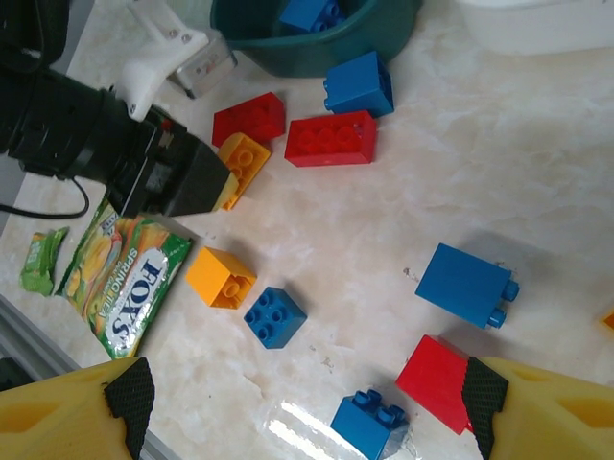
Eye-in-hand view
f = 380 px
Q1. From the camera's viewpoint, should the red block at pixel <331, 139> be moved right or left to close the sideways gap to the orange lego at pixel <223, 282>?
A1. left

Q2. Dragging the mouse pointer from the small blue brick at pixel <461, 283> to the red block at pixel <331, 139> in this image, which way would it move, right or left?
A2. left

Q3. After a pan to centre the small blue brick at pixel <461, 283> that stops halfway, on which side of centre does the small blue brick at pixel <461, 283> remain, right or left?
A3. right

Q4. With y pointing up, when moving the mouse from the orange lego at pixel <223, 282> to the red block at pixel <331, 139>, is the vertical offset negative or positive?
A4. positive

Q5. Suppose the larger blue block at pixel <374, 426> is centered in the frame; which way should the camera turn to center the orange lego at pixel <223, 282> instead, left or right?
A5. left

